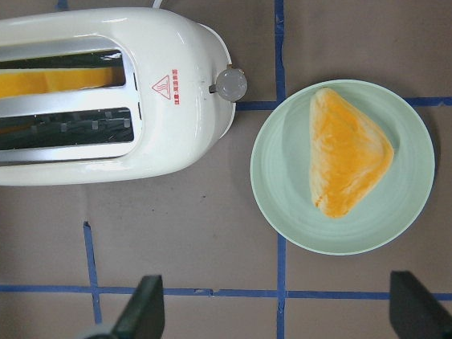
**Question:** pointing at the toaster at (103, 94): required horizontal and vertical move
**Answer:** Left by 4.6 inches, up by 3.3 inches

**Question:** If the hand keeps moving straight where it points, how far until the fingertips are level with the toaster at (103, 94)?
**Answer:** 4.9 inches

